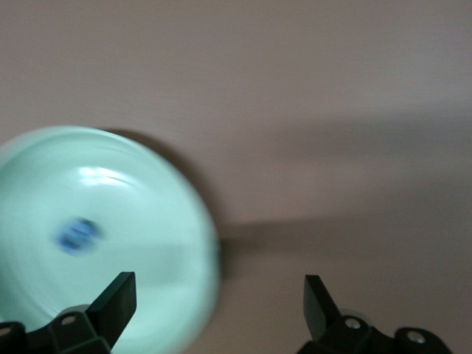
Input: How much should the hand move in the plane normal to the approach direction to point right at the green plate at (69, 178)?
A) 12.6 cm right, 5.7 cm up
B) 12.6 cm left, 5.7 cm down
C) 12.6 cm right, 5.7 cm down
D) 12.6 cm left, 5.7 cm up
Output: D
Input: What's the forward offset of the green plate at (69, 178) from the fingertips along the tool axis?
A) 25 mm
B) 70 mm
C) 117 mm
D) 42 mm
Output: B
